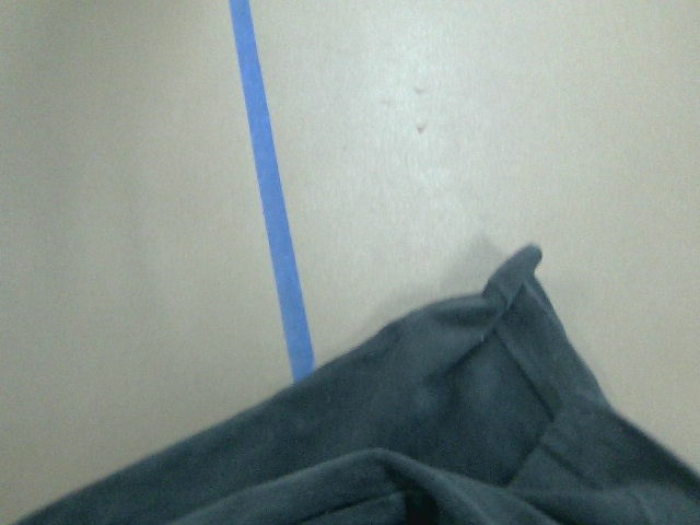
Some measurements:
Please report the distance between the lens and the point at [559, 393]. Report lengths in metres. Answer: 0.202m
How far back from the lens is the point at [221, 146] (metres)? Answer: 0.233m
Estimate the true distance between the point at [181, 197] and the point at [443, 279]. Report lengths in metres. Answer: 0.121m
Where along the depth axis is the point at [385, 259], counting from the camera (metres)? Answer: 0.220m
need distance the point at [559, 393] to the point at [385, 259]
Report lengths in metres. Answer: 0.088m
